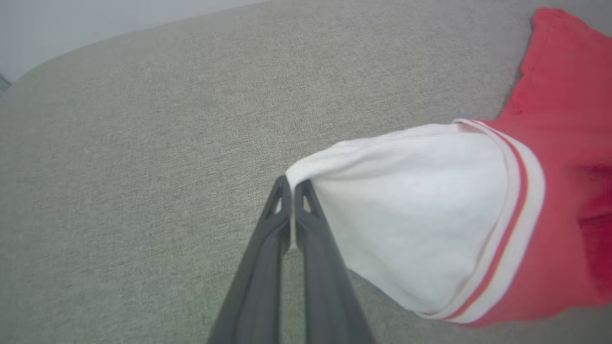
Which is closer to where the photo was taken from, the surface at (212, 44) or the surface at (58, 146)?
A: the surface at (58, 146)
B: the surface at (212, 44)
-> A
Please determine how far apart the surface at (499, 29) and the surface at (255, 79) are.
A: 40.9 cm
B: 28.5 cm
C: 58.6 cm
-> B
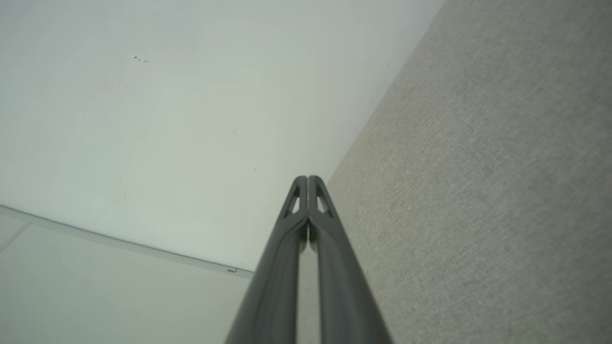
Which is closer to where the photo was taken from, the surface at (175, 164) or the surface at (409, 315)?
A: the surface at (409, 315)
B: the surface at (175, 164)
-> A
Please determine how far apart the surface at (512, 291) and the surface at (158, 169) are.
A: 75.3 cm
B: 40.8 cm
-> A
